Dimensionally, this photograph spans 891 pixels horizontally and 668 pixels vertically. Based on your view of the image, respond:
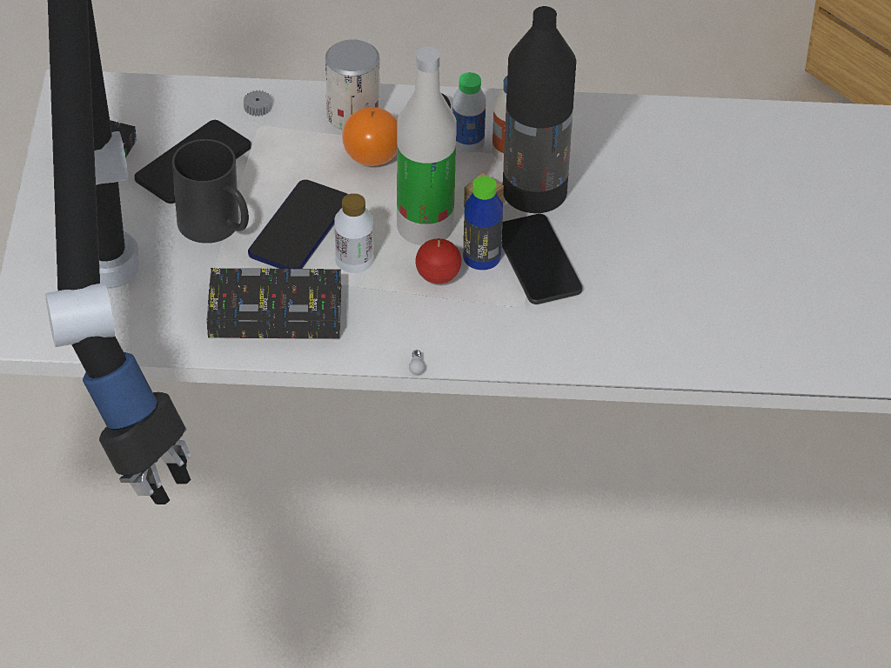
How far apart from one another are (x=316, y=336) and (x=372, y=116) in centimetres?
35.4

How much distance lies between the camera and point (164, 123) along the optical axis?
3.628m

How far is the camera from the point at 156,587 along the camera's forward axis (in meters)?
4.164

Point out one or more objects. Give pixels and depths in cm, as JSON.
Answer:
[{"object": "can", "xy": [351, 79], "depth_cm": 354.9}]

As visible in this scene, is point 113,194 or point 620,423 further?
point 620,423

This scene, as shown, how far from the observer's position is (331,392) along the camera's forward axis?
445.1 centimetres

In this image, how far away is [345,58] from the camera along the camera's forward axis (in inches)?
140.19

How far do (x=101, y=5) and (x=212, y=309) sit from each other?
192.8 cm

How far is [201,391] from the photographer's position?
14.592 feet

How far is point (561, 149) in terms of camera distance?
11.316ft

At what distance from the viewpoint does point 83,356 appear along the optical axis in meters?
2.956

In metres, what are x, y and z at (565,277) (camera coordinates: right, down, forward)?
(0.156, -0.073, 3.427)

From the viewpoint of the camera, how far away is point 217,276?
3381 millimetres

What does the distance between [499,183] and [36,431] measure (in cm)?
121.5

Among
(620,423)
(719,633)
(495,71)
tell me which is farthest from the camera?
(495,71)

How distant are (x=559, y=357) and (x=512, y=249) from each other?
0.639 feet

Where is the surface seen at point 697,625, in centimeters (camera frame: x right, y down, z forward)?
(39.7, 46.0, 413.0)

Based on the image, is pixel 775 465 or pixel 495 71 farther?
pixel 495 71
